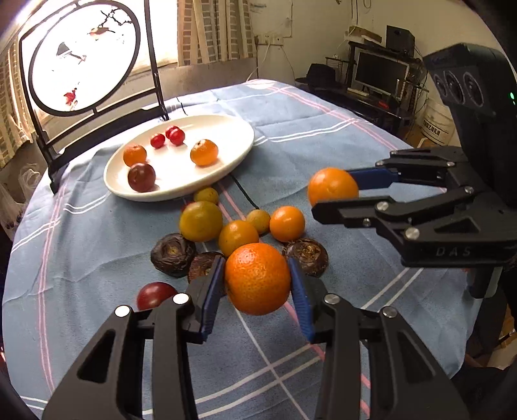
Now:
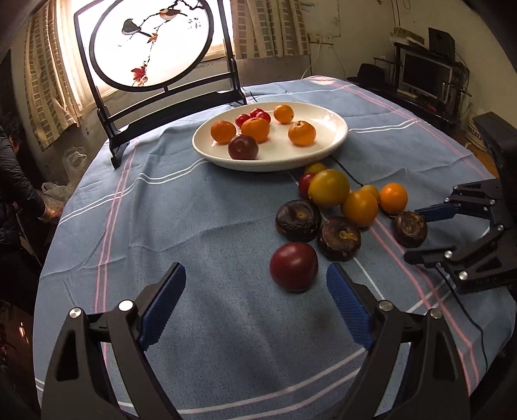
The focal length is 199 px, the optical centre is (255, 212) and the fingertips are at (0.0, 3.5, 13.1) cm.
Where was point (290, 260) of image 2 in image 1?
[145, 302]
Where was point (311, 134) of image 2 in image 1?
[212, 153]
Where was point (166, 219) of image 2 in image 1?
[81, 250]
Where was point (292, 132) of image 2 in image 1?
[192, 153]
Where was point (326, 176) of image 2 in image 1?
[197, 209]
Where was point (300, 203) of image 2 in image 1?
[174, 238]
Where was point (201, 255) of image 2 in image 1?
[98, 287]
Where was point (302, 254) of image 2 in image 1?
[159, 295]
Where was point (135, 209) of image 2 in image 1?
[59, 241]
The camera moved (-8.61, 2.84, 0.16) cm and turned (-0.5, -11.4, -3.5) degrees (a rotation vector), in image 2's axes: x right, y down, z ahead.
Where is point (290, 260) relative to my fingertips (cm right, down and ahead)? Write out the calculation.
In image 1: (145, 302)
Lens distortion: too large to triangulate
Estimated depth ≈ 13.8 cm
Right of the camera ≈ 2.5 cm
Down from the camera ≈ 3.5 cm
Offset = (right, down, depth) - fingertips = (2.5, 3.5, 13.8) - (0.0, 3.5, 13.1) = (2.5, 0.0, 0.7) cm
Would the fingertips close on that exact spot? maybe
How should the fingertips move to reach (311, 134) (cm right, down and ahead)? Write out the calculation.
In image 1: (212, 153)
Lens distortion: too large to triangulate
Estimated depth ≈ 27.4 cm
Right of the camera ≈ 8.3 cm
Down from the camera ≈ -11.7 cm
Offset = (right, down, depth) - fingertips = (8.3, -11.7, 27.4) - (0.0, 3.5, 13.1) = (8.3, -15.2, 14.3) cm
Would the fingertips close on that exact spot? no
